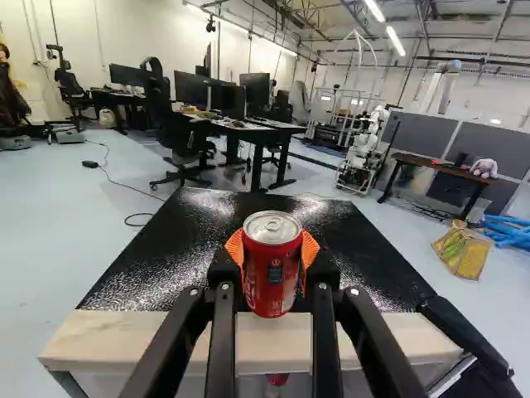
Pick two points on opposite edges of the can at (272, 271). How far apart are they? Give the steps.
Real size: about 11.0 cm
Opposite edges: (272, 211), (272, 317)
Size in the image = 317 - 211 = 106 px
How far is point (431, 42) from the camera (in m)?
5.757
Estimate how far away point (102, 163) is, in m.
2.578
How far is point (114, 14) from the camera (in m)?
3.876
